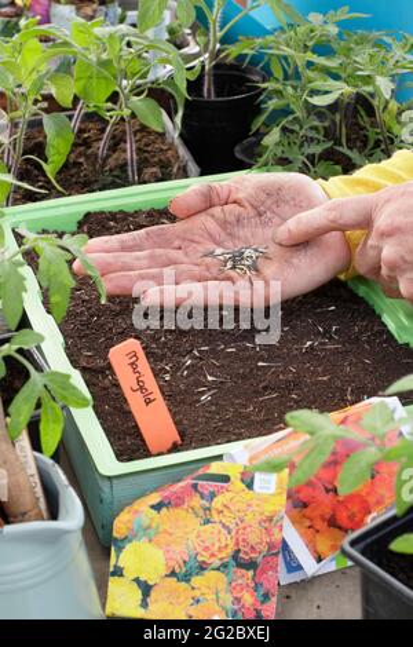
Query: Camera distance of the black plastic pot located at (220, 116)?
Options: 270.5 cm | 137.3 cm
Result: 137.3 cm
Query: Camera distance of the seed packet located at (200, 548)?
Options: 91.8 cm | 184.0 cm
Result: 91.8 cm
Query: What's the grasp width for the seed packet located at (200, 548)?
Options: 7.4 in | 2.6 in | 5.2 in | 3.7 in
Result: 3.7 in
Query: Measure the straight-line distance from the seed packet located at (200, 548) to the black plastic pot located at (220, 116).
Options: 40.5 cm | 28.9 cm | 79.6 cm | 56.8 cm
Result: 56.8 cm
